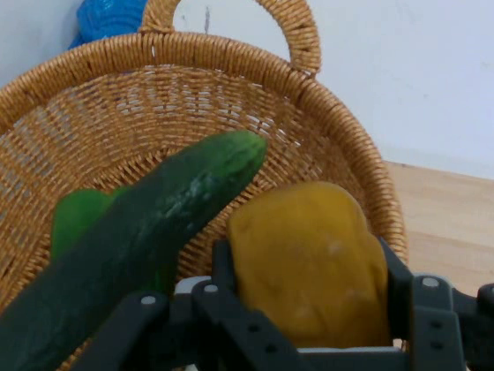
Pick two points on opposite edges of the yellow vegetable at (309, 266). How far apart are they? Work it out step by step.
Physical size ≈ 4.5 cm
Edges: (234, 271), (386, 261)
Apparent size = √((386 − 234)² + (271 − 261)²) = 152 px
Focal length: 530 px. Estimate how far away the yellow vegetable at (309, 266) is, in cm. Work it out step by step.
Distance = focal length × physical size ÷ apparent size = 530 × 4.5 ÷ 152 = 15.7 cm
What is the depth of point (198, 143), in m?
0.266
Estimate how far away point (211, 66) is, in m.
0.342
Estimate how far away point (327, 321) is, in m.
0.145
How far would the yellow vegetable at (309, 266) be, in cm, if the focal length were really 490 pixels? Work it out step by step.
Distance = focal length × physical size ÷ apparent size = 490 × 4.5 ÷ 152 = 14.5 cm
